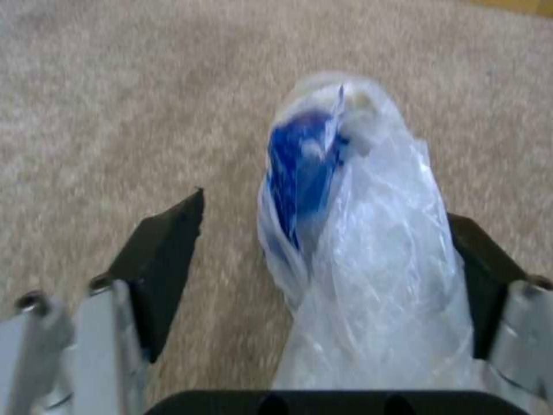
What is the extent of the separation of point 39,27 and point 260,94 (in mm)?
252

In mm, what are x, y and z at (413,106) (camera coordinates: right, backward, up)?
(113, -230, 61)

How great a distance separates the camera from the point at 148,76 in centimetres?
24.6

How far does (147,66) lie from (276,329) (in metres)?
0.221

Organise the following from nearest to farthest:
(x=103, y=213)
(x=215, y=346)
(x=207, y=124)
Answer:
(x=215, y=346)
(x=103, y=213)
(x=207, y=124)

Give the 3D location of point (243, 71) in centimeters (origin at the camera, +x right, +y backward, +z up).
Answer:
(-3.0, -25.4, 9.1)

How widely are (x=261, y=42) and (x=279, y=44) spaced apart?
18mm

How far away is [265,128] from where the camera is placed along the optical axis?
0.208 metres

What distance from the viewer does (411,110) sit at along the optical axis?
22.6 cm

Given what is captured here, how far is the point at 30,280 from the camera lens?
139 millimetres

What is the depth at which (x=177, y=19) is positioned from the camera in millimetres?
315

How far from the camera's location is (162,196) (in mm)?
171

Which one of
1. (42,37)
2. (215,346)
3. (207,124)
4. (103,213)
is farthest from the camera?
(42,37)

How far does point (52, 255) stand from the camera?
0.145 metres

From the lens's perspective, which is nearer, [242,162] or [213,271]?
[213,271]

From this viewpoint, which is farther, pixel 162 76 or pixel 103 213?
pixel 162 76

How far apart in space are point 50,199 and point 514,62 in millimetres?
405

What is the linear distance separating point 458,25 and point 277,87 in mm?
248

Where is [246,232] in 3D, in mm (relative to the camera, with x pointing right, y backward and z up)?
(-17, -157, -11)

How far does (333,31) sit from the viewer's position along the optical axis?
310mm

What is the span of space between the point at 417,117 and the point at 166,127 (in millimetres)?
195

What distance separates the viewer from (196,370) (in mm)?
118

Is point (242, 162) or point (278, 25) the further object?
point (278, 25)
